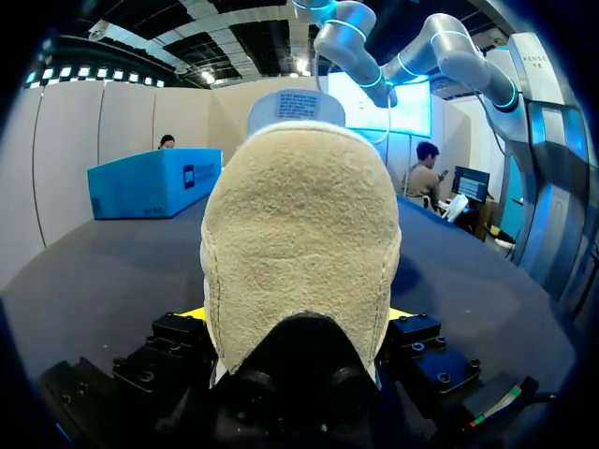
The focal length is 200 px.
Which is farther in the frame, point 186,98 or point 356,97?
point 186,98

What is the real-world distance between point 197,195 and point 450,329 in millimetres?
552

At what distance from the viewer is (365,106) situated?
156.3cm

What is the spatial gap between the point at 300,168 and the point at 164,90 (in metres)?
2.82

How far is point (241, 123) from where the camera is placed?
2208 millimetres

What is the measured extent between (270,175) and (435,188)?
1.96m

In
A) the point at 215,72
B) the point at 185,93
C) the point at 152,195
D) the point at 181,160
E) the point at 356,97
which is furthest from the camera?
the point at 215,72

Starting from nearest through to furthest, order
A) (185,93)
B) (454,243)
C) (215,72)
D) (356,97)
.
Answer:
1. (454,243)
2. (356,97)
3. (185,93)
4. (215,72)

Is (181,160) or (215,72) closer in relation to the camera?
(181,160)

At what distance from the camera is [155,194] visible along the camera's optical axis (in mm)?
317

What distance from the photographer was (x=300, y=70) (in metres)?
3.71

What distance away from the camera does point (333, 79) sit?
160.1 cm

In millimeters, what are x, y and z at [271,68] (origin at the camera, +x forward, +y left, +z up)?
(3749, 650, 4052)

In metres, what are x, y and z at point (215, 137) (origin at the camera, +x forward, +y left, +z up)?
(2.300, 1.104, 1.245)

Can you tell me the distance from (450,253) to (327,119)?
266mm

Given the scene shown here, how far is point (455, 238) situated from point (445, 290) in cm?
20.2

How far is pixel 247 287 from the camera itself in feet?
0.17

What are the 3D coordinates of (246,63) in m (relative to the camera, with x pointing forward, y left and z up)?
(3.420, 1.239, 4.036)

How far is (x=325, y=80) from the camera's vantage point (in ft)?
5.82

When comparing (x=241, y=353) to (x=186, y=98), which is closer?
(x=241, y=353)

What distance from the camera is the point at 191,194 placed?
1.416 ft

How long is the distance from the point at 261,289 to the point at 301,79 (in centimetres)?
256.4

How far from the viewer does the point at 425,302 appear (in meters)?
0.15
